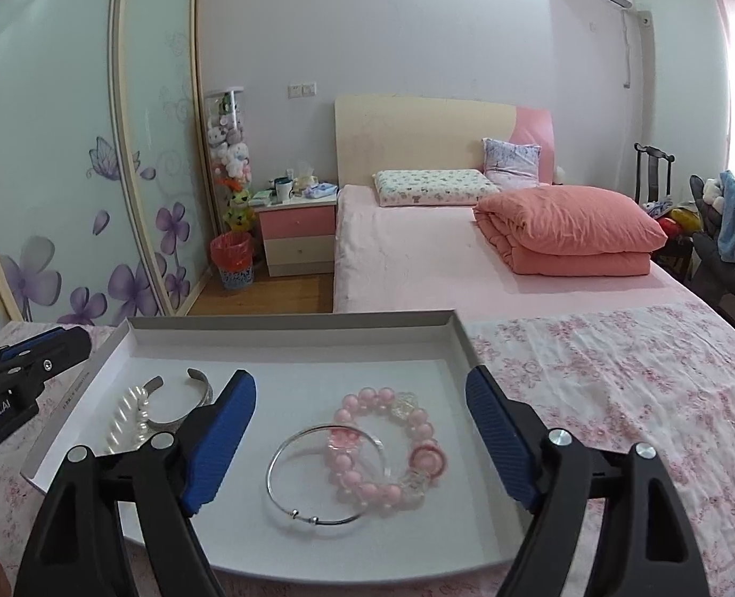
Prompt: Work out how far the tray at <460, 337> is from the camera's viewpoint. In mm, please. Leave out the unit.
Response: 260

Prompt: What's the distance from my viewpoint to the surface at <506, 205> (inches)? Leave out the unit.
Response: 42.9

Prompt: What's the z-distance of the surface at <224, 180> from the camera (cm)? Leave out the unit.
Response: 177.9

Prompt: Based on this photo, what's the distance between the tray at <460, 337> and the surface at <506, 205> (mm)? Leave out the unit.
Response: 1004

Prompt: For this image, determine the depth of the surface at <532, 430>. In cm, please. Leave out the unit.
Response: 7.5

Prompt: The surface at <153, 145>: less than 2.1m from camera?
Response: yes

